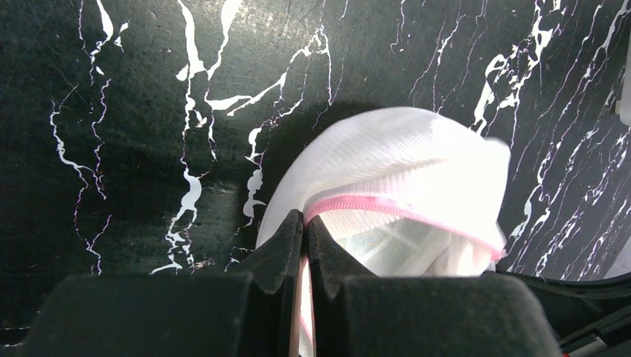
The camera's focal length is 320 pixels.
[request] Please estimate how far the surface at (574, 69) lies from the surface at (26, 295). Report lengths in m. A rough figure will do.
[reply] About 0.42 m
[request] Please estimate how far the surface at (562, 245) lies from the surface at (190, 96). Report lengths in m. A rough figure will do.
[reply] About 0.49 m
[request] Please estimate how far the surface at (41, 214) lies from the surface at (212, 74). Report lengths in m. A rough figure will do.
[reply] About 0.10 m
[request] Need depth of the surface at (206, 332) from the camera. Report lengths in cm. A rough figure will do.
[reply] About 3 cm
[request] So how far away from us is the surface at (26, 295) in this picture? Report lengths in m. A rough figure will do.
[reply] About 0.15 m
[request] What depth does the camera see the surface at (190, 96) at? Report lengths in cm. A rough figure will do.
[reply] About 15 cm
